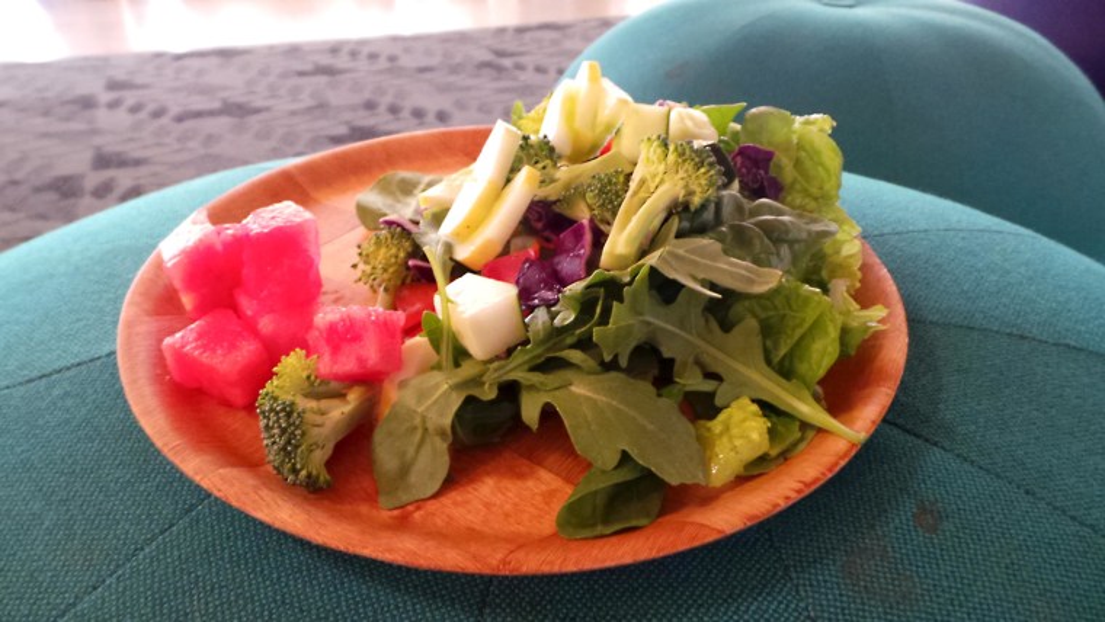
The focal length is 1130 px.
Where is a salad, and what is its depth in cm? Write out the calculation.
Position in the image: (576, 307)
Edges: (175, 377), (861, 249)
Size in pixels = √((861 - 175)² + (377 - 249)²) = 698 px
True size ≈ 22.3 cm
Depth = focal length × true size / size in pixels = 1130 × 22.3 / 698 = 36.1 cm
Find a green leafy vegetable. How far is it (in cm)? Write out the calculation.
Position in the image: (707, 352)
Edges: (614, 305), (864, 436)
Size in pixels = √((864 - 614)² + (436 - 305)²) = 282 px
True size ≈ 8.7 cm
Depth = focal length × true size / size in pixels = 1130 × 8.7 / 282 = 34.9 cm
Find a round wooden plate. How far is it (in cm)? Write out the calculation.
Position in the image: (484, 477)
Edges: (118, 349), (828, 477)
Size in pixels = √((828 - 118)² + (477 - 349)²) = 721 px
True size ≈ 22.0 cm
Depth = focal length × true size / size in pixels = 1130 × 22.0 / 721 = 34.5 cm
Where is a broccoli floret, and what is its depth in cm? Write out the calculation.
Position in the image: (307, 419)
Edges: (297, 484), (316, 358)
Size in pixels = √((316 - 297)² + (484 - 358)²) = 127 px
True size ≈ 3.9 cm
Depth = focal length × true size / size in pixels = 1130 × 3.9 / 127 = 34.7 cm
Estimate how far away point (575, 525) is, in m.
0.32
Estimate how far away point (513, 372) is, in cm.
35.1
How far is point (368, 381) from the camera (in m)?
0.37
